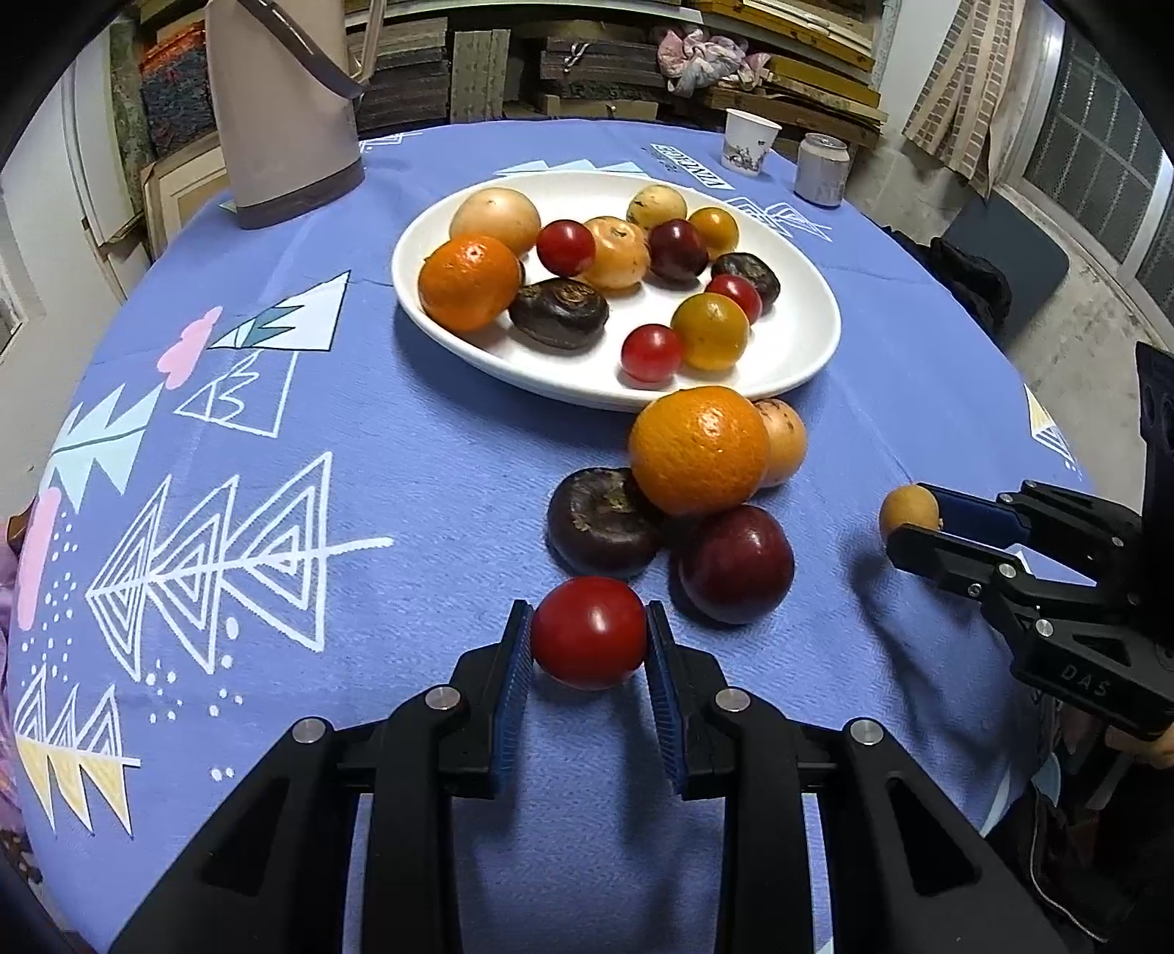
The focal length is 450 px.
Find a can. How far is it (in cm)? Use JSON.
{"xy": [822, 169], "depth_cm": 37.8}
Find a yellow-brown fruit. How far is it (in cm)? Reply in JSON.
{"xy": [908, 511], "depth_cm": 14.0}
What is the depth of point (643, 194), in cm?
23.8
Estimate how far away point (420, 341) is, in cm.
21.7
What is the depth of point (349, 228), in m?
0.292
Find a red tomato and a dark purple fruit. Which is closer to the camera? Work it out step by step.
Red tomato: at (589, 633), depth ≈ 10.3 cm
Dark purple fruit: at (602, 523), depth ≈ 14.7 cm
Compare the depths: 10.3 < 14.7
Closer to the camera: red tomato
